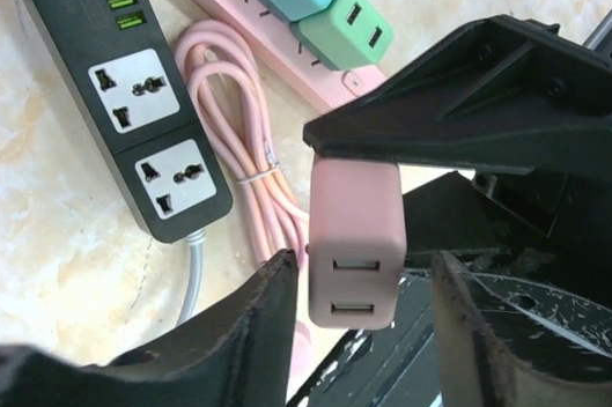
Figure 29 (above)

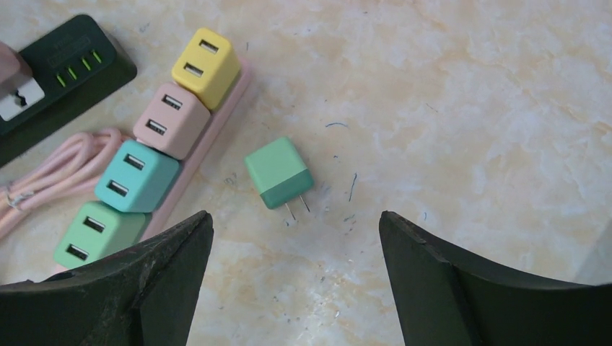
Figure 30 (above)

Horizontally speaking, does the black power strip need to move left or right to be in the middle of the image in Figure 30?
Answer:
Right
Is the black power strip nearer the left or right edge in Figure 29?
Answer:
Left
